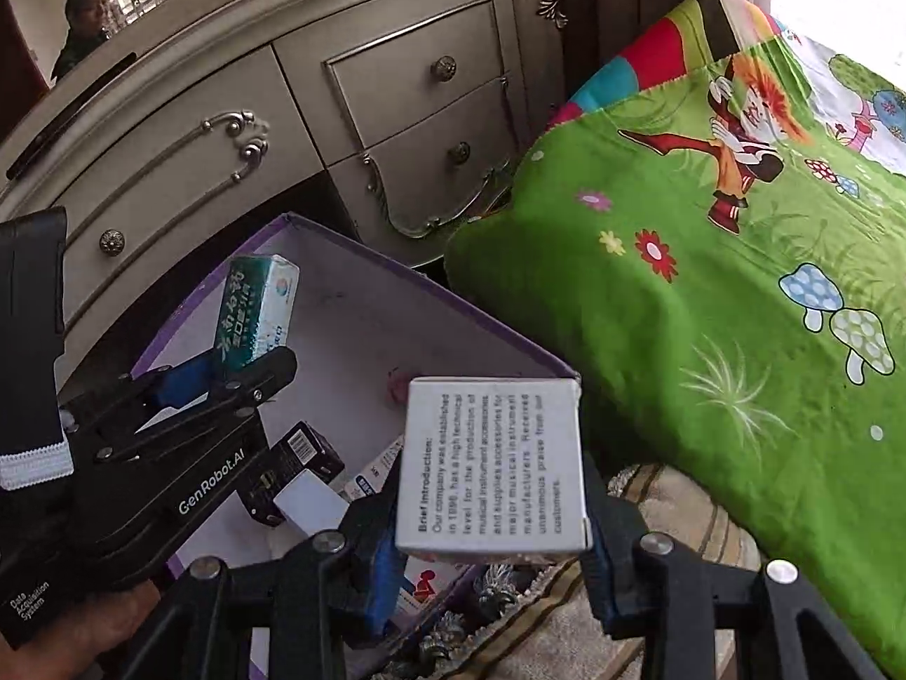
What's the narrow white printed box seen at [489, 483]'s width?
Answer: Around 1.6 inches
Which is the far one, the narrow white printed box seen at [489, 483] or the green bedspread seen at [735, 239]?
Answer: The green bedspread
